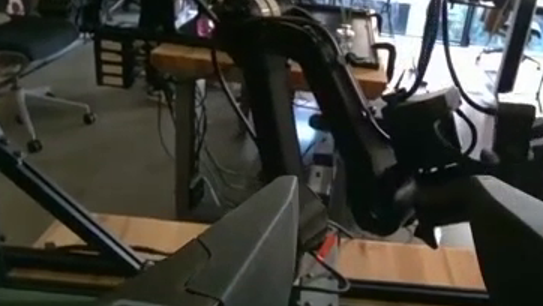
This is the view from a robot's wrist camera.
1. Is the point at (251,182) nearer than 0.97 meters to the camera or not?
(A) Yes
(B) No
B
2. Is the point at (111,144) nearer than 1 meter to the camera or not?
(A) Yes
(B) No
B
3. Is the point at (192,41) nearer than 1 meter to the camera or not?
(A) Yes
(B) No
B
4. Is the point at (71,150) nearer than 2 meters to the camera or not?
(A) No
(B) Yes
A
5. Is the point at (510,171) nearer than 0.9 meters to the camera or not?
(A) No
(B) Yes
B
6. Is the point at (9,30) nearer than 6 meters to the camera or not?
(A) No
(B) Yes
B
